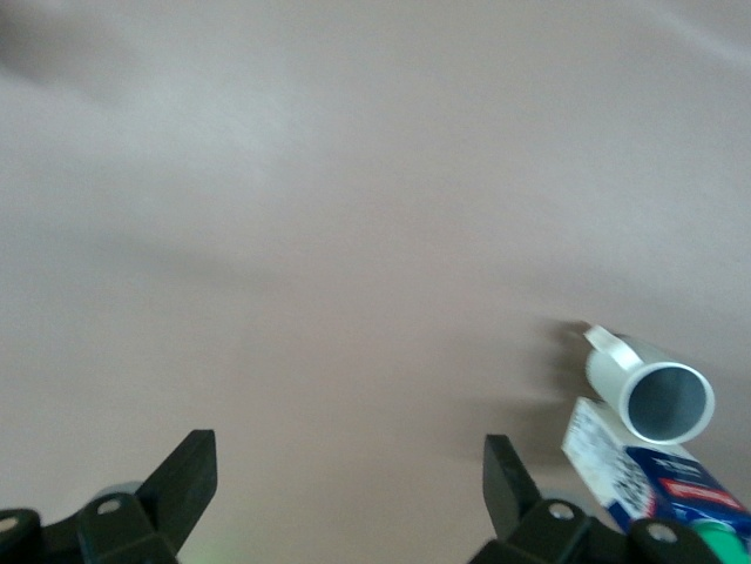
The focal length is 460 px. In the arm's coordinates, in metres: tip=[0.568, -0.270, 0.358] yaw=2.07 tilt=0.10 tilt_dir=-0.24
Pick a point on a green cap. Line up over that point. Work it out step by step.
Green cap: at (718, 535)
Where the gripper would land: (390, 291)
Offset right in the image ≈ 0.243 m
Offset up in the image ≈ -0.147 m
Image right, in the arm's axes = (cos(yaw), sin(yaw)) = (cos(2.07), sin(2.07)) = (-0.479, 0.878)
Image up, in the arm's axes = (-sin(yaw), cos(yaw)) = (-0.878, -0.479)
Move = offset right · image right + offset up · image up = 0.243 · (-0.479, 0.878) + (-0.147) · (-0.878, -0.479) = (0.013, 0.284) m
Target = tip + move = (0.568, -0.270) + (0.013, 0.284) = (0.581, 0.014) m
Distance to move = √(0.013² + 0.284²) = 0.284 m
Lined up to begin with (within 0.02 m)? 0.284 ≥ 0.02, so no
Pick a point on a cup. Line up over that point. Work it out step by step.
Cup: at (661, 398)
Where the gripper would land: (390, 291)
Offset right in the image ≈ 0.287 m
Offset up in the image ≈ -0.112 m
Image right, in the arm's axes = (cos(yaw), sin(yaw)) = (cos(2.07), sin(2.07)) = (-0.479, 0.878)
Image up, in the arm's axes = (-sin(yaw), cos(yaw)) = (-0.878, -0.479)
Move = offset right · image right + offset up · image up = 0.287 · (-0.479, 0.878) + (-0.112) · (-0.878, -0.479) = (-0.039, 0.306) m
Target = tip + move = (0.568, -0.270) + (-0.039, 0.306) = (0.529, 0.036) m
Distance to move = √((-0.039)² + 0.306²) = 0.308 m
Lined up to begin with (within 0.02 m)? 0.308 ≥ 0.02, so no
